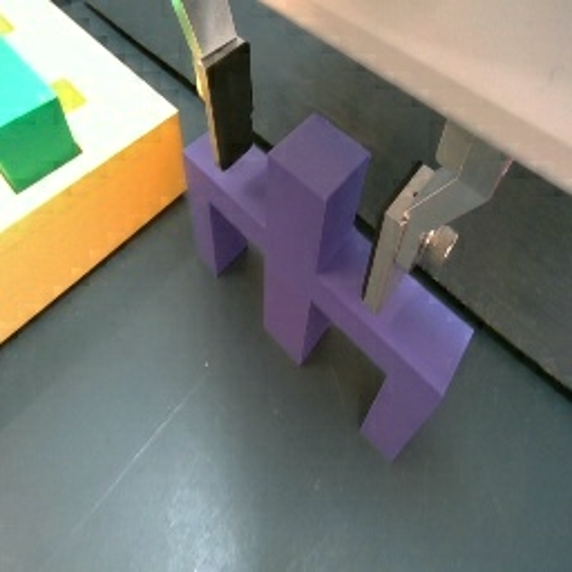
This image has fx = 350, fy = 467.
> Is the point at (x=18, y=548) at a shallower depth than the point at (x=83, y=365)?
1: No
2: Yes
2
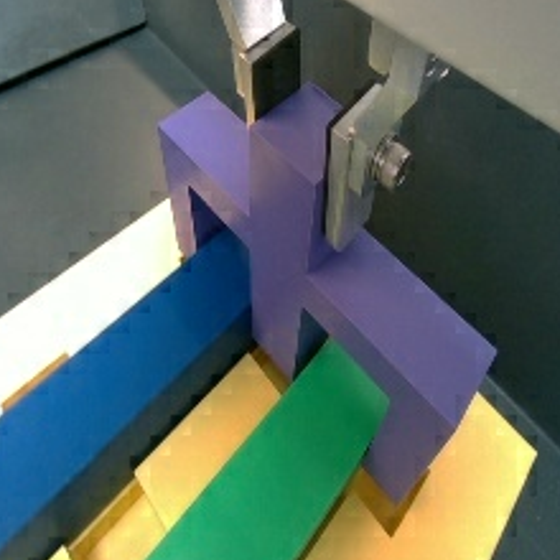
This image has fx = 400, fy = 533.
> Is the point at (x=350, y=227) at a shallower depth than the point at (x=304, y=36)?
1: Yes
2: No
1
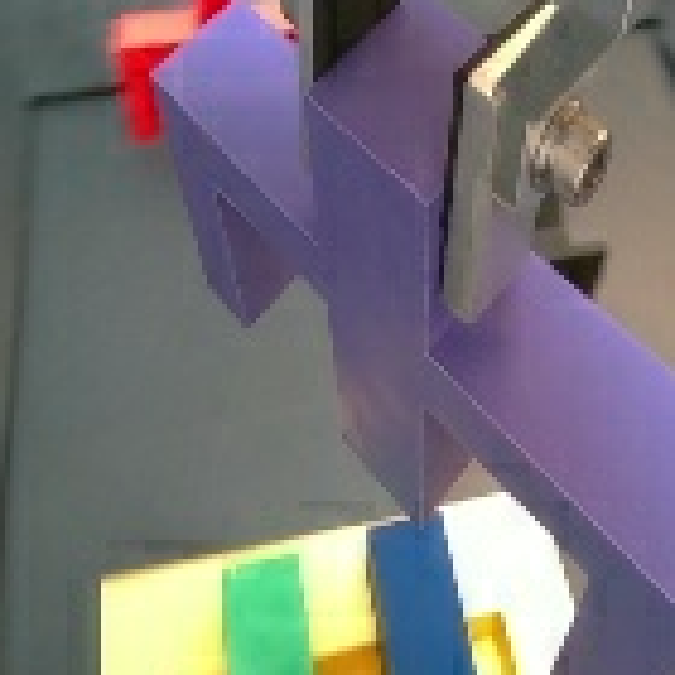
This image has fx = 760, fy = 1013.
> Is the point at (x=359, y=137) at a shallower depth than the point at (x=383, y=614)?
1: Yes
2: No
1
